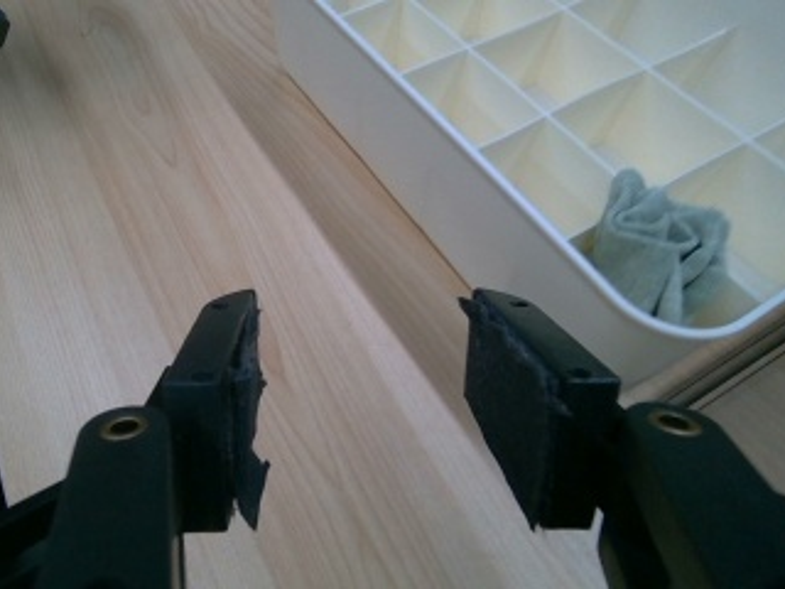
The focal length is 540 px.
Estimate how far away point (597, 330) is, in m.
0.18
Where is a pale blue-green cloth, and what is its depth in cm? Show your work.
Location: (661, 239)
Endpoints: (601, 222), (722, 281)
Span in the image = √((722 - 601)² + (281 - 222)²) = 135 px
True span ≈ 5.2 cm
Distance = focal length · true span / span in the image = 540 · 5.2 / 135 = 20.8 cm
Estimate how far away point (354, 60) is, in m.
0.24
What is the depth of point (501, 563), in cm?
19.6
